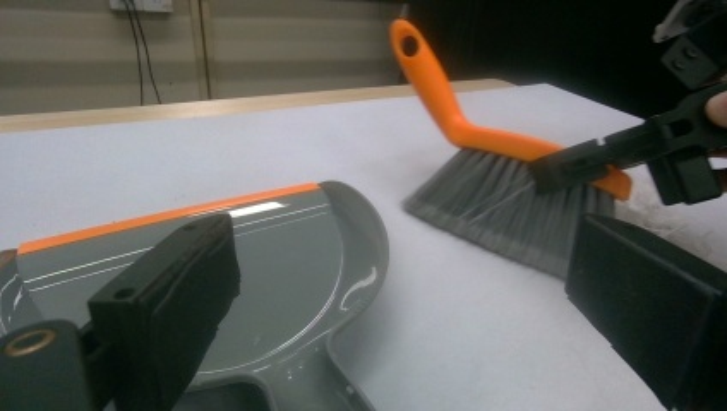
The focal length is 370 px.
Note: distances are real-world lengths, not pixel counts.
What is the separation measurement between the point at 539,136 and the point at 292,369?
0.40 meters

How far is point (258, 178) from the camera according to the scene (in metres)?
0.29

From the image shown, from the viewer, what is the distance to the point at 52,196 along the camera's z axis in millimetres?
245

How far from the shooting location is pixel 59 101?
1.13 metres

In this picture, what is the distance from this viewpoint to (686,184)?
0.652 ft

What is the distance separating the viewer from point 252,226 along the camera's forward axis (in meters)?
0.24

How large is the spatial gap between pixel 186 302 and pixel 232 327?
0.389ft

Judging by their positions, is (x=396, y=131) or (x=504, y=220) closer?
(x=504, y=220)

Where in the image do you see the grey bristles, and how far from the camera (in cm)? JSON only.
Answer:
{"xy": [504, 206], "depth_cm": 25.4}

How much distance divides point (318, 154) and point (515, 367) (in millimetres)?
230

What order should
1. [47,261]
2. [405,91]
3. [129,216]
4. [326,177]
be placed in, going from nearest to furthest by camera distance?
[47,261]
[129,216]
[326,177]
[405,91]

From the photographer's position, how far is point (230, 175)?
0.956 ft

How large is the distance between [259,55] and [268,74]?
0.08 metres

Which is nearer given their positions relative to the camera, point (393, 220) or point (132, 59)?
point (393, 220)

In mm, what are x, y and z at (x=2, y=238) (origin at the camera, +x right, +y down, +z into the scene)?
(-205, 19, 210)

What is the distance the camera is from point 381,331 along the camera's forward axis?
0.19 meters

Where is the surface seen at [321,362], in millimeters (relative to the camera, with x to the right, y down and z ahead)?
(-19, 70, 166)

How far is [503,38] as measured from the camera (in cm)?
124.8
